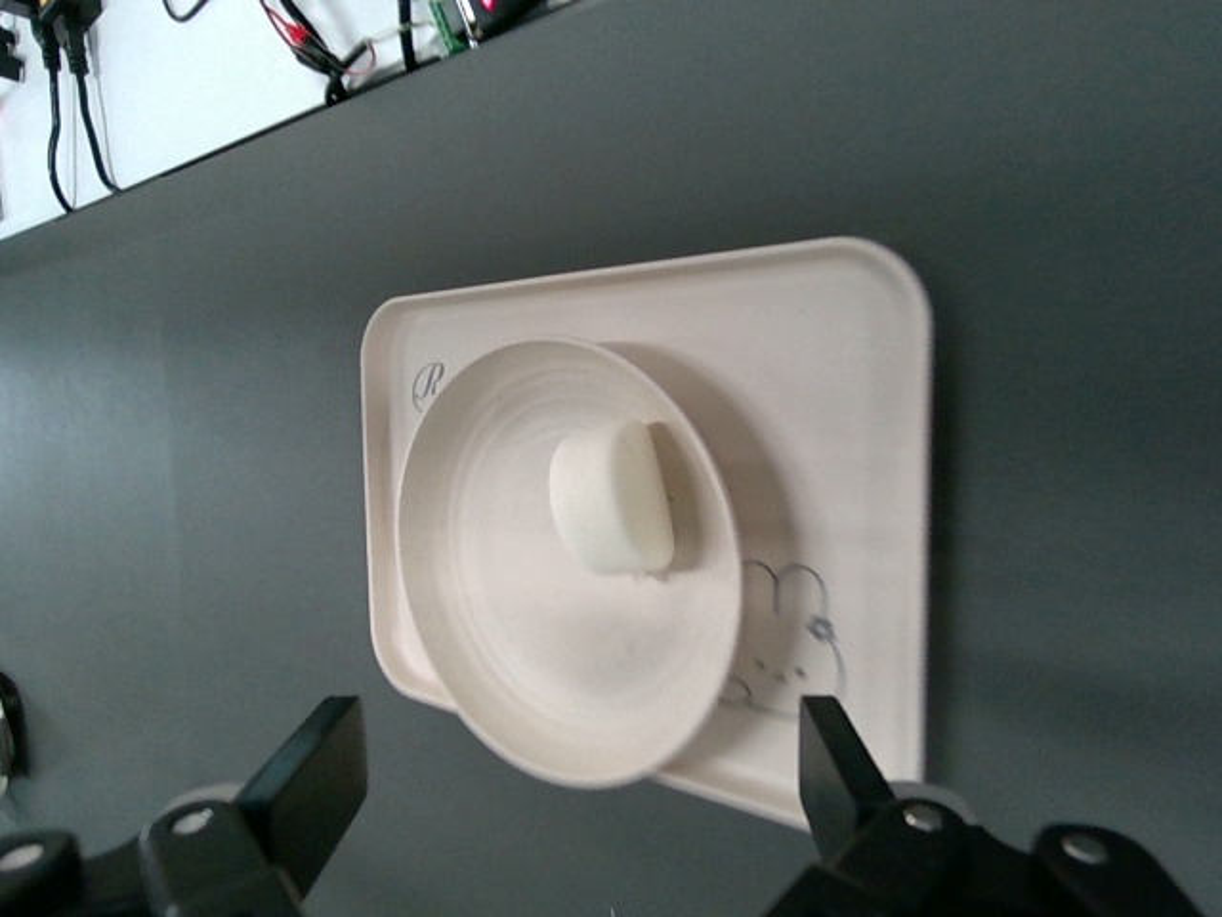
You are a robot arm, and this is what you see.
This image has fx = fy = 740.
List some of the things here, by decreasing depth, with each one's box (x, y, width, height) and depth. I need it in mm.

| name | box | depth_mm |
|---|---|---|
| beige round plate | [397, 340, 344, 447] | 355 |
| white sponge block | [550, 420, 124, 153] | 288 |
| beige rectangular tray | [361, 239, 571, 586] | 281 |

